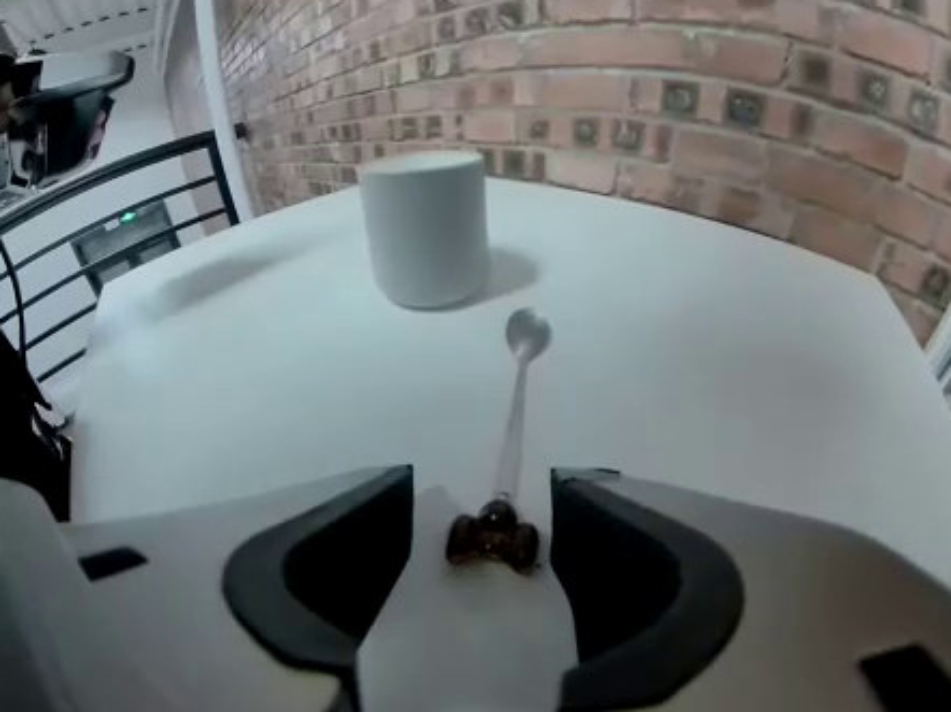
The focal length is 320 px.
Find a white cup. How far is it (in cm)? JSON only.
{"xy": [422, 198], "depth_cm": 18.0}
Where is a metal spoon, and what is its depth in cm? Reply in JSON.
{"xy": [528, 330], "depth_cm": 20.8}
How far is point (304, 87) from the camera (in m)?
0.89
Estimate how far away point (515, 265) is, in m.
0.28
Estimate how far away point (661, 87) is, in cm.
33.7
